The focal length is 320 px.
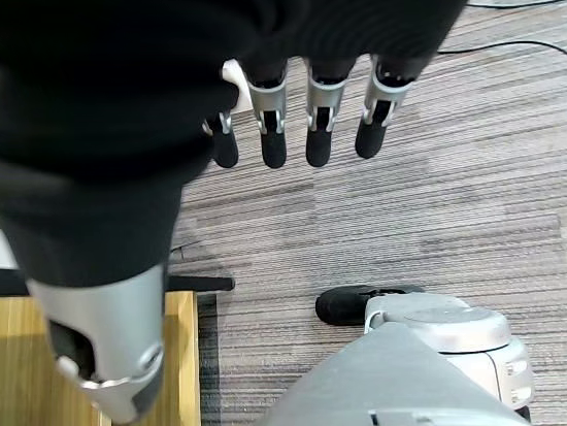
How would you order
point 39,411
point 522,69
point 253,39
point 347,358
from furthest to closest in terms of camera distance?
point 522,69, point 39,411, point 347,358, point 253,39

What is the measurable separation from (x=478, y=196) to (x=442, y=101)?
181 mm

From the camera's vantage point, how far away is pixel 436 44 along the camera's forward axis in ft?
0.285

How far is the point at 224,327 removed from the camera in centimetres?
62.2

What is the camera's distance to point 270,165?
0.626 ft

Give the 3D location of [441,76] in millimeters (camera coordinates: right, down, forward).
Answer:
(280, -242, 625)

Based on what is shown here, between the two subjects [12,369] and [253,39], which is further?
[12,369]

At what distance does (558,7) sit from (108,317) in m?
0.821

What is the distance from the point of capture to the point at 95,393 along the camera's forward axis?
0.233 feet

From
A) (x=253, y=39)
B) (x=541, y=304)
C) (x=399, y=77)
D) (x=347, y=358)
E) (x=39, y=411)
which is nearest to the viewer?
(x=253, y=39)

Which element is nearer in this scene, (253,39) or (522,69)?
(253,39)

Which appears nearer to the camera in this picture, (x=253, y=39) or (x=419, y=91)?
(x=253, y=39)

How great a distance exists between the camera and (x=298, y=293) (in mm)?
599

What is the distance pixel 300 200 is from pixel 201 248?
23.1 cm

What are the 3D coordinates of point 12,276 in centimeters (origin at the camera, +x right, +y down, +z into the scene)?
(-21.6, 5.1, 24.2)

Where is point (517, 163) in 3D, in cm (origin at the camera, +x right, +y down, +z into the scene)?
(37.0, -7.8, 56.0)

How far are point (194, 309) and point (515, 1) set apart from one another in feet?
2.545

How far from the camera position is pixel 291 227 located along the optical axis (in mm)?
632

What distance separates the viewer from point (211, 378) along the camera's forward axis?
0.606m

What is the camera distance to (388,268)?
1.871 feet

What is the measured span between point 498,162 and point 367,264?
0.866 feet

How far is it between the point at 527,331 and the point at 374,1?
596 mm

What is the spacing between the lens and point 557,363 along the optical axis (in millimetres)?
487
